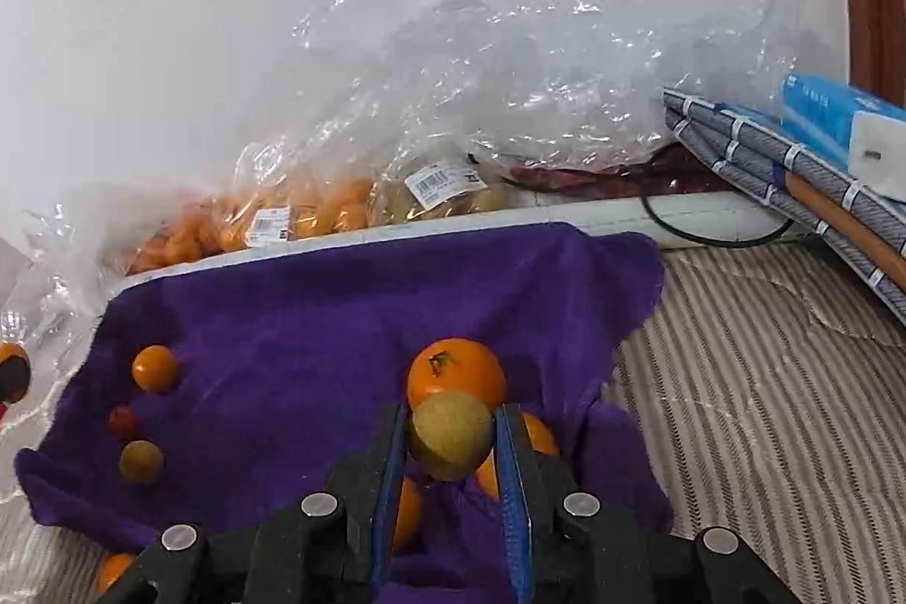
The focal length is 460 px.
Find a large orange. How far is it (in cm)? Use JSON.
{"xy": [455, 363], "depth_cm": 18.7}
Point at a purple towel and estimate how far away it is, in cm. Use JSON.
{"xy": [293, 352], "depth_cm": 27.3}
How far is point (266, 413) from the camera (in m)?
0.24
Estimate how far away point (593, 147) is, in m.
0.29
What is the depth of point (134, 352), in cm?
28.8
